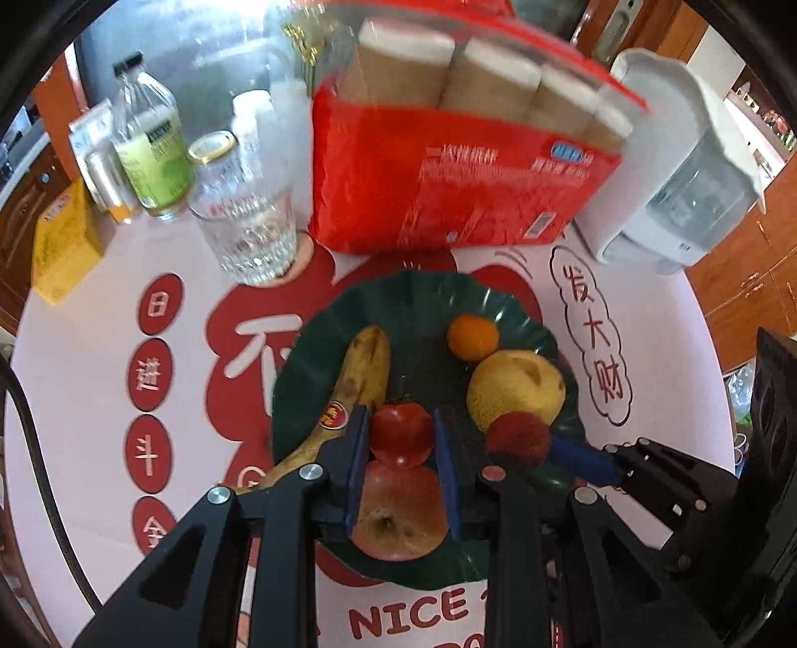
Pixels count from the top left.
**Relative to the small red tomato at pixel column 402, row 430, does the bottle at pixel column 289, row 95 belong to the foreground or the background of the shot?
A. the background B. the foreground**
A.

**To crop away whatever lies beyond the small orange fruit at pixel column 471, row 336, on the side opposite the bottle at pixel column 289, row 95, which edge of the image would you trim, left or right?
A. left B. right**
B.

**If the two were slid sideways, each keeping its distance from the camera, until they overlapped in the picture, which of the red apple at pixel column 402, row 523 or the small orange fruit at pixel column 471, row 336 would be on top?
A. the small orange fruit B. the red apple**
B.

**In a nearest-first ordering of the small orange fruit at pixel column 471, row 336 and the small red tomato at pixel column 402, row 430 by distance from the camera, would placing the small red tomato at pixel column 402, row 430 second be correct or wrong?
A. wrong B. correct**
A.

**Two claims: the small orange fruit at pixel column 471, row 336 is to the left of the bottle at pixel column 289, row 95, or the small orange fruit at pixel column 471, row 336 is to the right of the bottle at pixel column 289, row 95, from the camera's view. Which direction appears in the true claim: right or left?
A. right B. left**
A.

